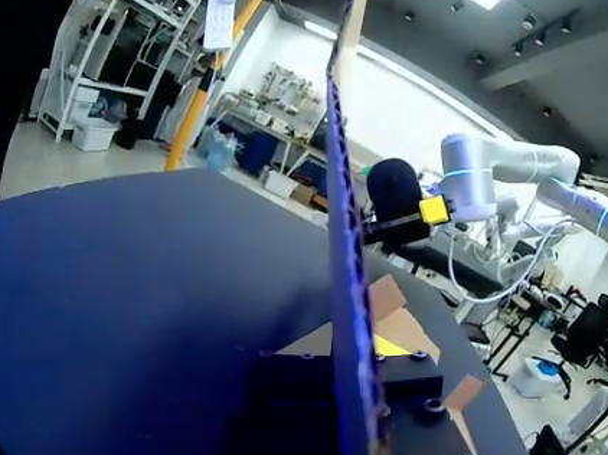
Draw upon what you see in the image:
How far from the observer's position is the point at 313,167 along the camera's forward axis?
445.2 centimetres

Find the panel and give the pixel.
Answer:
(345, 238)

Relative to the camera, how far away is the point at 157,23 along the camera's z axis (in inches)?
108.09

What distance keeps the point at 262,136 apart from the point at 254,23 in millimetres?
1889

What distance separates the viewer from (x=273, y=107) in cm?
471.1

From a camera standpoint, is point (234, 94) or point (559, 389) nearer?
point (559, 389)

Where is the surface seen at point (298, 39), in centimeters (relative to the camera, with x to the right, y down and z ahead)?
(-17.7, -320.5, 450.9)

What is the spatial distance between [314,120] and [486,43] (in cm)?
294.8

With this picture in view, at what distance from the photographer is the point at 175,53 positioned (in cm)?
310.3

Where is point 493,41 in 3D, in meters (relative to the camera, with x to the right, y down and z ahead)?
(2.484, -2.542, 2.946)

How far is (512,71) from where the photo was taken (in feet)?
9.327

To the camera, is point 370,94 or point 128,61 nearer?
point 128,61

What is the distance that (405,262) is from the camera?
4.662 ft

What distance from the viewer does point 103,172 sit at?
6.828 ft

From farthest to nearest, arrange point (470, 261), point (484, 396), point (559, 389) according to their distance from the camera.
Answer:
point (559, 389), point (470, 261), point (484, 396)

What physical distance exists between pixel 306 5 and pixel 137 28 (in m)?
2.911

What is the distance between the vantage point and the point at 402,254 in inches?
52.89

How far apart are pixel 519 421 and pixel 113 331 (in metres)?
2.379
